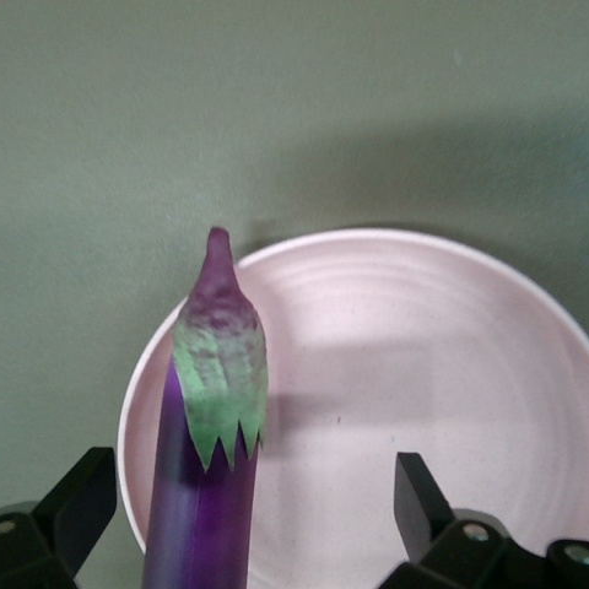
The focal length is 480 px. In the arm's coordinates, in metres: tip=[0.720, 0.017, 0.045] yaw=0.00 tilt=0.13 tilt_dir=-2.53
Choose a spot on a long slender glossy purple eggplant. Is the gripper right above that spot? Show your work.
Long slender glossy purple eggplant: at (212, 416)
Spot straight below the gripper: (256, 478)
Gap right in the picture: about -0.012 m
Gap up in the picture: about 0.026 m
Picture right, in the arm's axes = (cos(yaw), sin(yaw)) = (cos(0.00), sin(0.00)) = (1.000, 0.000)
Picture up, in the arm's axes = (-sin(yaw), cos(yaw)) = (0.000, 1.000)
Move = gap right * picture right + gap up * picture up = -0.012 * (1.000, 0.000) + 0.026 * (0.000, 1.000) = (-0.012, 0.026) m
New position = tip + move = (0.720, 0.017) + (-0.012, 0.026) = (0.708, 0.043) m
Distance to move = sqrt((-0.012)^2 + 0.026^2) = 0.029 m
Lined up (within 0.02 m)? 0.029 >= 0.02, so no
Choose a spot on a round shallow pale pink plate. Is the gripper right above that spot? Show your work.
Round shallow pale pink plate: at (411, 344)
Spot straight below the gripper: (256, 478)
Gap right in the picture: about 0.058 m
Gap up in the picture: about 0.037 m
Picture right, in the arm's axes = (cos(yaw), sin(yaw)) = (cos(0.00), sin(0.00)) = (1.000, 0.000)
Picture up, in the arm's axes = (-sin(yaw), cos(yaw)) = (0.000, 1.000)
Move = gap right * picture right + gap up * picture up = 0.058 * (1.000, 0.000) + 0.037 * (0.000, 1.000) = (0.058, 0.037) m
New position = tip + move = (0.720, 0.017) + (0.058, 0.037) = (0.778, 0.054) m
Distance to move = sqrt(0.058^2 + 0.037^2) = 0.069 m
Lined up (within 0.02 m)? 0.069 >= 0.02, so no
